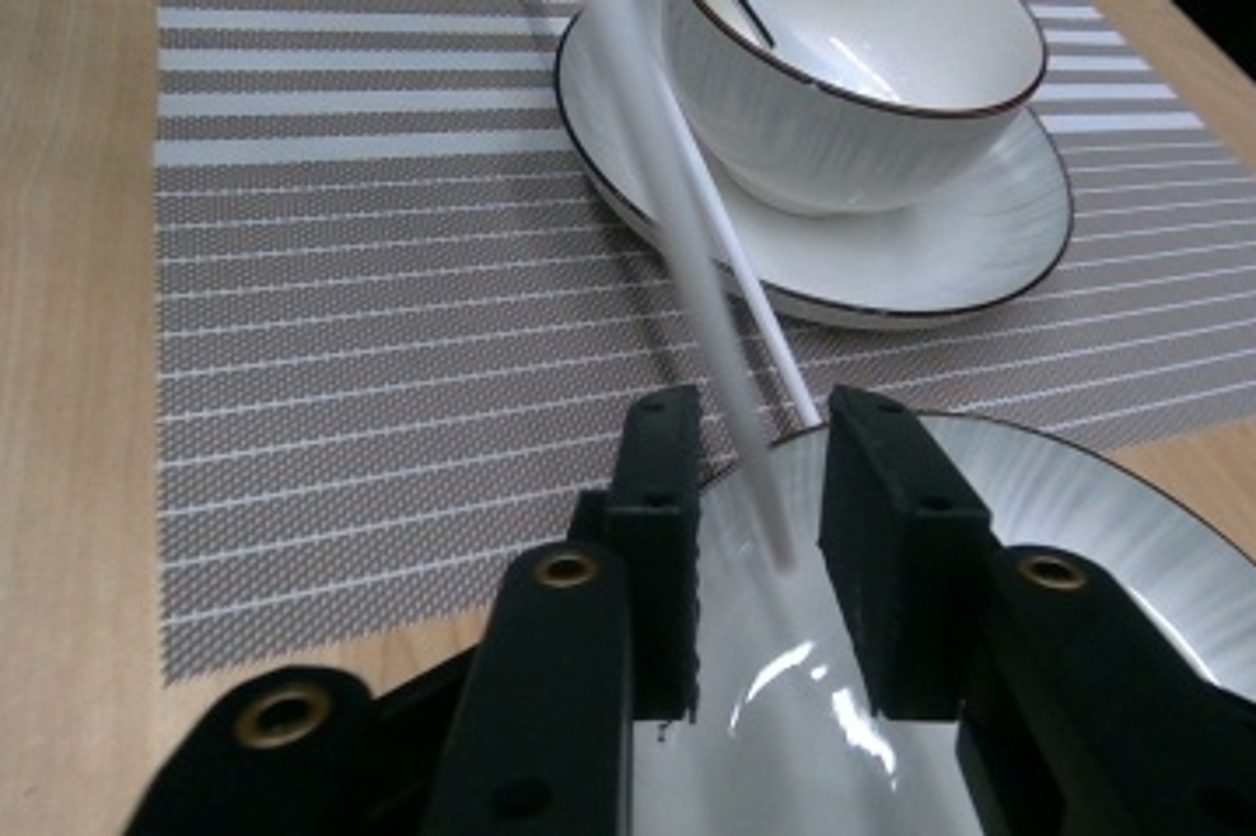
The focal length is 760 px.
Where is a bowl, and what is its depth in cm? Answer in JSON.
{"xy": [844, 96], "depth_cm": 18.7}
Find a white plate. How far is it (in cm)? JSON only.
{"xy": [897, 271], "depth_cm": 25.6}
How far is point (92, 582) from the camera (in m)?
0.158
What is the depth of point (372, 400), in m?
0.195
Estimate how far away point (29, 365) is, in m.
0.181
